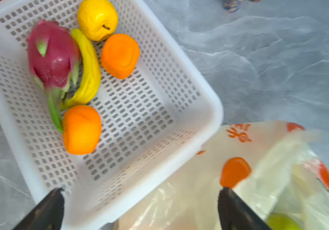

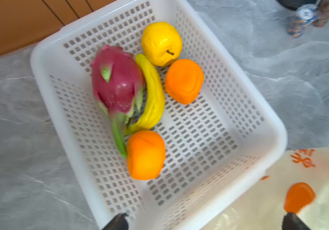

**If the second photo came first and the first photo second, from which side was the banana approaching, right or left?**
right

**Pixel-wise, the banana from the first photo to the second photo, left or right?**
right

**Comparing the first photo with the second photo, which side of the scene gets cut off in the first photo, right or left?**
left

